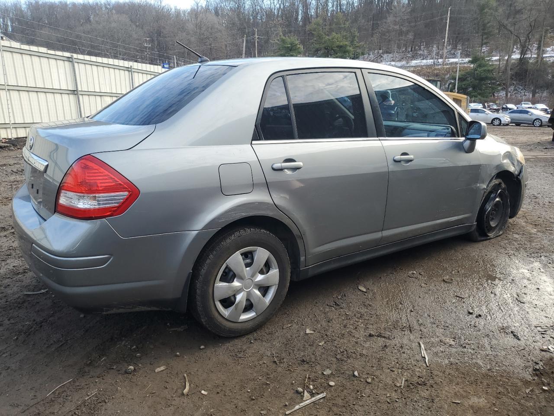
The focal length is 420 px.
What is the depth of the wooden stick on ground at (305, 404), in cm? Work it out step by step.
Edges: (285, 413), (325, 393)
Actual size ≈ 22.6 cm
Apparent size = √((325 - 285)² + (413 - 393)²) = 45 px
Depth = focal length · actual size / apparent size = 420 · 22.6 / 45 = 210.9 cm
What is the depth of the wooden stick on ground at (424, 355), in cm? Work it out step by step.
Edges: (419, 341), (428, 366)
Actual size ≈ 15.8 cm
Apparent size = √((428 - 419)² + (366 - 341)²) = 27 px
Depth = focal length · actual size / apparent size = 420 · 15.8 / 27 = 245.8 cm
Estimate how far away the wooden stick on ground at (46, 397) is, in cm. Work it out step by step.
Edges: (21, 413), (72, 378)
Actual size ≈ 30.9 cm
Apparent size = √((72 - 21)² + (413 - 378)²) = 62 px
Depth = focal length · actual size / apparent size = 420 · 30.9 / 62 = 209.3 cm
